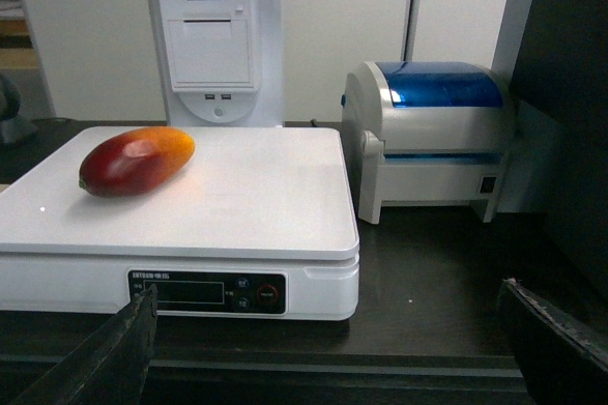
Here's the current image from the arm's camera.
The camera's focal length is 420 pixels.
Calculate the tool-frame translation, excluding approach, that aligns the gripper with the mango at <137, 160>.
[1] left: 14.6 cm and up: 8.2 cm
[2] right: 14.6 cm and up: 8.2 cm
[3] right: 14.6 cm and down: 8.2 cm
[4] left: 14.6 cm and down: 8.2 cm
4
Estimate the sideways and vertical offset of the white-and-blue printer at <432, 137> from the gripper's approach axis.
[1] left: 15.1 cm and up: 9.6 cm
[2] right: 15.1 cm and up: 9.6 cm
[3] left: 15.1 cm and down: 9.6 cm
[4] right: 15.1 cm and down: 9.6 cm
4
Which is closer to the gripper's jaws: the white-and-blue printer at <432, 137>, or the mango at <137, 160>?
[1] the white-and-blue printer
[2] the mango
2
